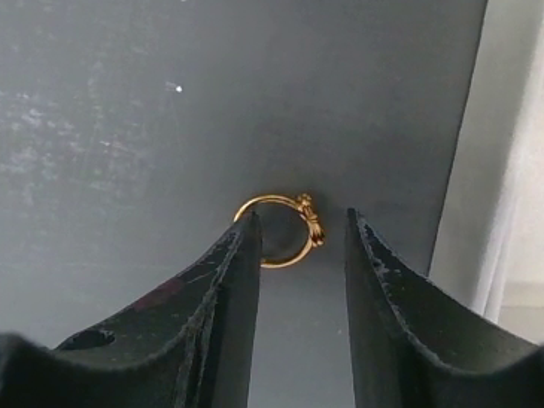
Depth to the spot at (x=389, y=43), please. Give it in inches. 5.3
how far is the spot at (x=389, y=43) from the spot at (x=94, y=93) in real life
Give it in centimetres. 7.1
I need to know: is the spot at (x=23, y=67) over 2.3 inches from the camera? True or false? true
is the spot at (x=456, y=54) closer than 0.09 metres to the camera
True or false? false
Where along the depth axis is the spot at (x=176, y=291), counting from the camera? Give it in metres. 0.099
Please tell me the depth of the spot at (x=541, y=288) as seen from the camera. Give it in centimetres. 16.5
